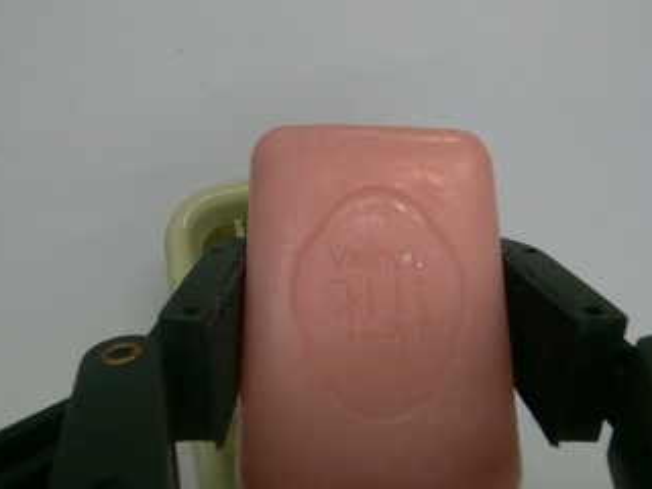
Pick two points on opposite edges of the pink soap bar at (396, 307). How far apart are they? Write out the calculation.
Physical span ~ 4.4 cm
Edge pixels: (245, 307), (504, 307)
Span in the image = 504 - 245 = 259 px
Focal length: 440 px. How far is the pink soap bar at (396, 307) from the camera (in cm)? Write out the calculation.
Distance = focal length * physical span / span in the image = 440 * 4.4 / 259 = 7.5 cm
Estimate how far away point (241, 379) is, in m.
0.073
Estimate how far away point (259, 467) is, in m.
0.068
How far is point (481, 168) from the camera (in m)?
0.079
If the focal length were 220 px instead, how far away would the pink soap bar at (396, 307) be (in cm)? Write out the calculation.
Distance = focal length * physical span / span in the image = 220 * 4.4 / 259 = 3.7 cm
